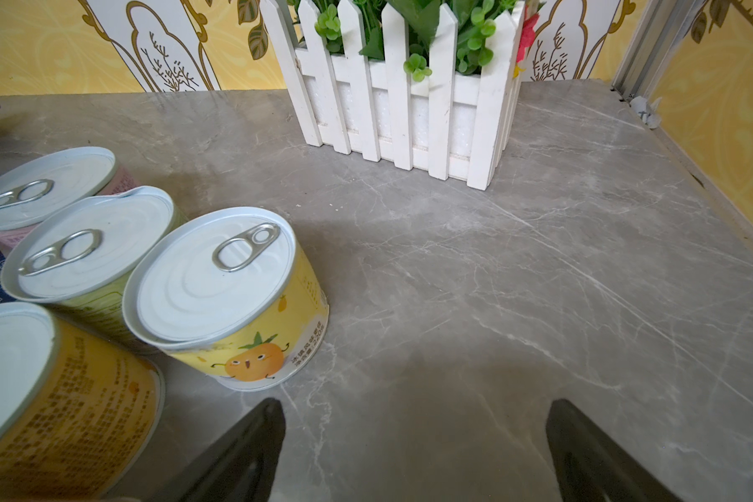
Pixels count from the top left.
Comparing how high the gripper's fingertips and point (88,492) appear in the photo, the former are higher.
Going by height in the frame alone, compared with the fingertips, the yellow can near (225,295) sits higher.
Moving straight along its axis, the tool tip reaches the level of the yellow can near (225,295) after 1.8 inches.
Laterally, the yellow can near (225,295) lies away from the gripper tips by 3.4 inches left.
